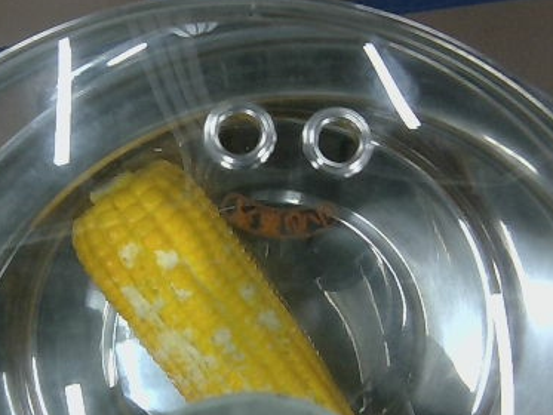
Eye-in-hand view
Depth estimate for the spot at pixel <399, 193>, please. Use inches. Estimated at 10 inches.
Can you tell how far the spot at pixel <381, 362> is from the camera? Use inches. About 11 inches from the camera.
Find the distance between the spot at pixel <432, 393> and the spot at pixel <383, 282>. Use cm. Around 5 centimeters.
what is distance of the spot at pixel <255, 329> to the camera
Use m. Estimated at 0.23 meters.
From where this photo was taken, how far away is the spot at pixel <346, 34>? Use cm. It's roughly 21 centimeters from the lens.
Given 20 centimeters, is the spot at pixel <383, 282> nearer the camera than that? no
